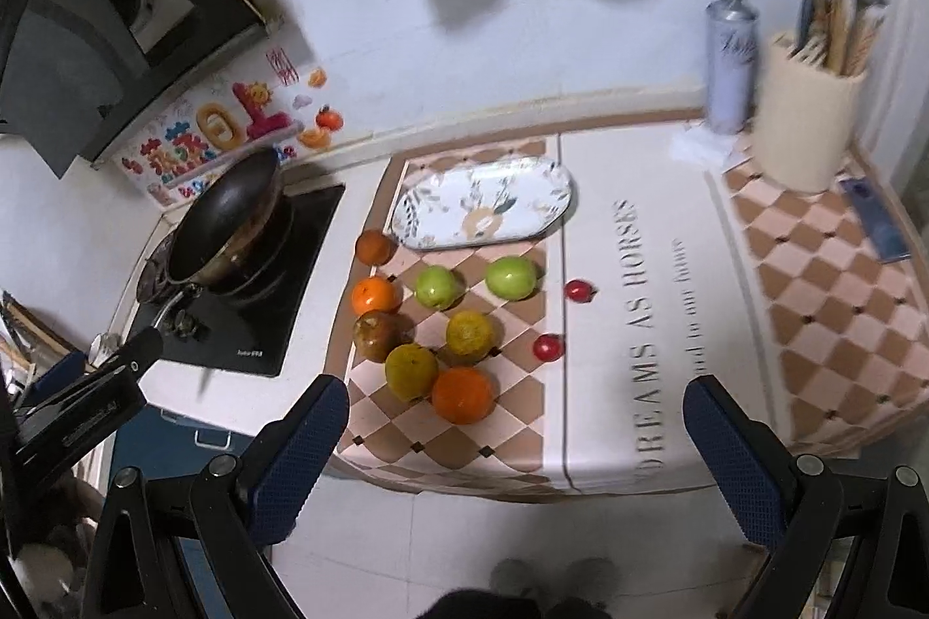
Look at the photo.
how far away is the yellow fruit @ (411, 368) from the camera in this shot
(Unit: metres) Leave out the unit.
0.425
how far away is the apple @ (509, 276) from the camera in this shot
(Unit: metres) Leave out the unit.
0.485
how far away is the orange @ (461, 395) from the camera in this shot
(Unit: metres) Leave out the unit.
0.408
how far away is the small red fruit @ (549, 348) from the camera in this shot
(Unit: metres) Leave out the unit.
0.442
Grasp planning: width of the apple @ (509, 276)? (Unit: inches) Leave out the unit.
2.5
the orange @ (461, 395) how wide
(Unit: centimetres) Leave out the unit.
6.7
